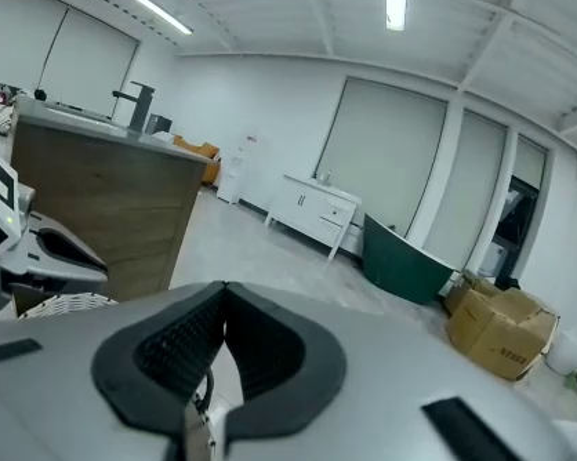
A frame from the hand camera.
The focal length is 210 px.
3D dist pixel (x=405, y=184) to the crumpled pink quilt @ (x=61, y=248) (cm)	not in this picture
